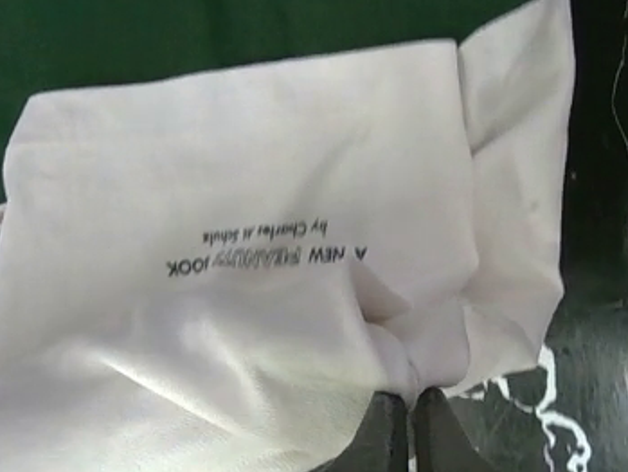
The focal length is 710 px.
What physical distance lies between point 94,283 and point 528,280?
0.177 m

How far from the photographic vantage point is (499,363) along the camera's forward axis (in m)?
0.181

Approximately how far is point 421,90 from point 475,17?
0.104 ft

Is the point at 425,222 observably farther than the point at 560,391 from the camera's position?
No

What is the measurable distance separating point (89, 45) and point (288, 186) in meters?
0.115

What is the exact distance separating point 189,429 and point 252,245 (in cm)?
12.7

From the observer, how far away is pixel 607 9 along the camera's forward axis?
0.825 ft

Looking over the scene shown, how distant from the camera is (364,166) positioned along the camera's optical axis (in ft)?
0.882

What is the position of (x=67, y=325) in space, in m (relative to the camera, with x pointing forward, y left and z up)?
(0.294, 0.097, -0.036)

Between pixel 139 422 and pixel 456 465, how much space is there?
0.094 metres

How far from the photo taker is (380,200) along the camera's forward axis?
0.262m

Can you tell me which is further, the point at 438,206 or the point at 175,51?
the point at 175,51

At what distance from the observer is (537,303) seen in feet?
0.678

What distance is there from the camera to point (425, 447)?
10.5cm

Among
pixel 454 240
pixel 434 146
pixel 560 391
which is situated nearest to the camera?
pixel 454 240

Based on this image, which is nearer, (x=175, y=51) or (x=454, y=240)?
(x=454, y=240)

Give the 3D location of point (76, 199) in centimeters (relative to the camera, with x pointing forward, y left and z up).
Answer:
(31.5, 9.8, 1.4)

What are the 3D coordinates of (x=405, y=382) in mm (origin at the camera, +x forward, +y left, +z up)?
(143, -19, -30)

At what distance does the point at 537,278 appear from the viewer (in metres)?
0.217

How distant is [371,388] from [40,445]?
0.291 ft

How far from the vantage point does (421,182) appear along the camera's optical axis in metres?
0.256

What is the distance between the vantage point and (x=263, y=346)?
0.494ft

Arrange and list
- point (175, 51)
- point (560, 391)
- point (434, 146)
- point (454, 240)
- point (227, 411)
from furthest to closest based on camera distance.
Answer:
point (175, 51)
point (560, 391)
point (434, 146)
point (454, 240)
point (227, 411)
